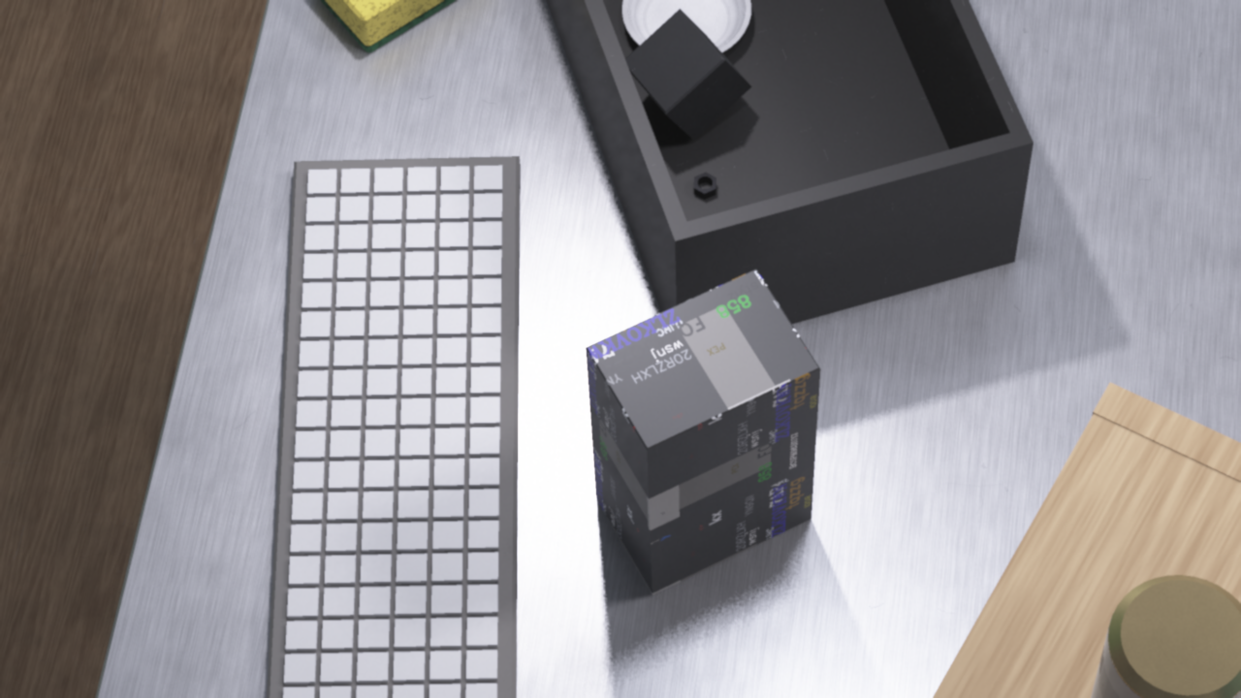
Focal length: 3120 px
How far apart are the box seen at (703, 429) and the block seen at (686, 75) in real space, point to point? Tell me briefly. Approximately 0.30 m.
Distance from camera: which is greater, the surface at (52, 498) or the keyboard seen at (399, 432)? Tell me briefly. Looks like the surface at (52, 498).
Estimate the distance from the camera to the nut seen at (705, 179). Tell me briefly. Depth: 1.79 m.
Estimate depth: the surface at (754, 187). Tell me briefly. 1.79 m.
